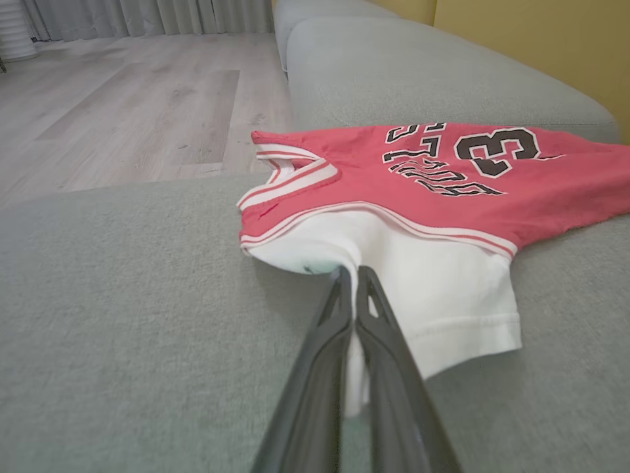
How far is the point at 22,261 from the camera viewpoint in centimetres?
23.1

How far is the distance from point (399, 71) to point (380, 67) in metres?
0.049

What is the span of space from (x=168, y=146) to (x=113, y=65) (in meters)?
1.411

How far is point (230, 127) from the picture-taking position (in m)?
1.340

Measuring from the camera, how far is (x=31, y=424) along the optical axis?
137 mm

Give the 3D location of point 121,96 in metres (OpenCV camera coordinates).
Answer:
(-0.929, -0.675, 1.667)

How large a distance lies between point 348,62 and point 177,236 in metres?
0.606

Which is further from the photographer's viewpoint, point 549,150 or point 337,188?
point 549,150

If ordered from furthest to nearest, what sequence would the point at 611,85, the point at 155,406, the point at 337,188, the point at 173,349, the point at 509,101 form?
the point at 611,85, the point at 509,101, the point at 337,188, the point at 173,349, the point at 155,406

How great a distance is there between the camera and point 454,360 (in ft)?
0.394

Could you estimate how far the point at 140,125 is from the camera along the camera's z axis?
4.533 ft

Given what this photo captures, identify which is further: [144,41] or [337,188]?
[144,41]

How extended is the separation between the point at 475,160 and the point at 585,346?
0.643 feet

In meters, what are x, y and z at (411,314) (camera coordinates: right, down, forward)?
(0.039, 0.032, 0.127)

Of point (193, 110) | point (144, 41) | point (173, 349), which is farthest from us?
point (144, 41)

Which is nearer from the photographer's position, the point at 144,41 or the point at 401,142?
the point at 401,142

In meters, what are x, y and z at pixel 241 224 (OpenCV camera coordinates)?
(-0.052, -0.008, 0.237)

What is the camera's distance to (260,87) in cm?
175.2

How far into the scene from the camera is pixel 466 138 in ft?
1.044

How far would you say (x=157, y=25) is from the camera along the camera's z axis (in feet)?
9.726

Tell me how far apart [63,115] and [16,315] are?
5.571 feet

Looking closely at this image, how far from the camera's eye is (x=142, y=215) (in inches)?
10.36

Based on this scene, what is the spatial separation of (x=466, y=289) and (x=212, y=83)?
1.990 meters
